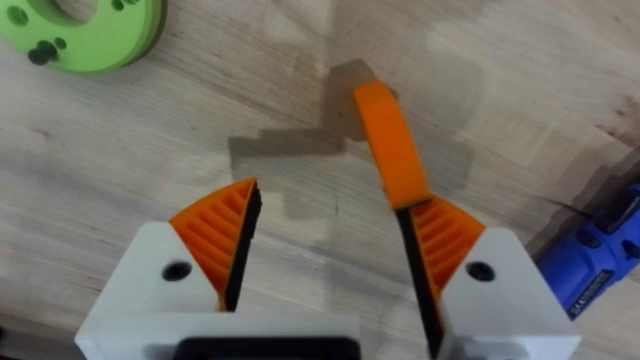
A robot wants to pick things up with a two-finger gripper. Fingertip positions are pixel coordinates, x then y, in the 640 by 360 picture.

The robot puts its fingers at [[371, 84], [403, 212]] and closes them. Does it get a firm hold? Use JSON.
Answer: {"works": true}

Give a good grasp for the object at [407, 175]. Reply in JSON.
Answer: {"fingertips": [[349, 157], [431, 133]]}

